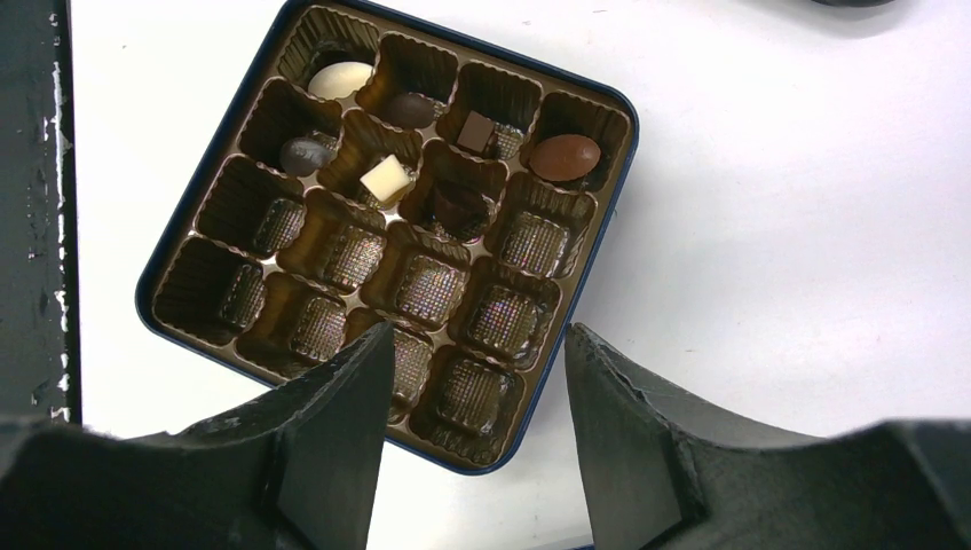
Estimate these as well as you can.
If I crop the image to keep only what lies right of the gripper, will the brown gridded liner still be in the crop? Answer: no
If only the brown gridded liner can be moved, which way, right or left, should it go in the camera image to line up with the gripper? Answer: right
